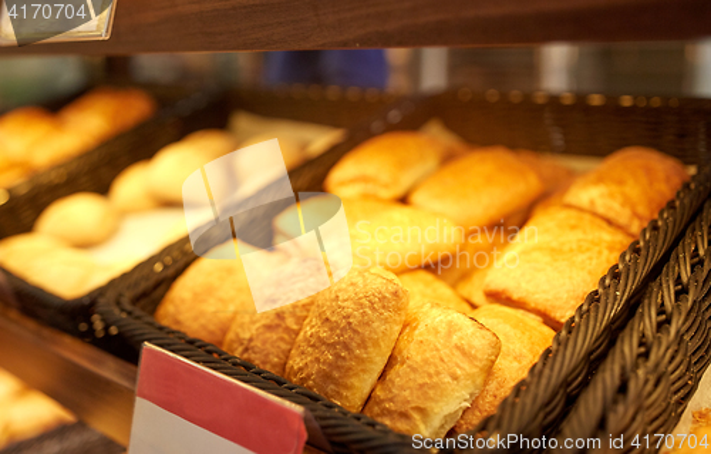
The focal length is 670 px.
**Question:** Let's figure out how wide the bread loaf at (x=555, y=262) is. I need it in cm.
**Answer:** 7.4

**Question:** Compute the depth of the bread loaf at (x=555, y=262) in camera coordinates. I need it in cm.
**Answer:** 49.8

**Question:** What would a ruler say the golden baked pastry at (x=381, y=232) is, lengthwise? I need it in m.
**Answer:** 0.140

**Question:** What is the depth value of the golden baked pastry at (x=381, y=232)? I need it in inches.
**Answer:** 19.5

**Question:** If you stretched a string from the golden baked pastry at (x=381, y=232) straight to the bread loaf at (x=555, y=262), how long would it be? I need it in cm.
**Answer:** 13.1

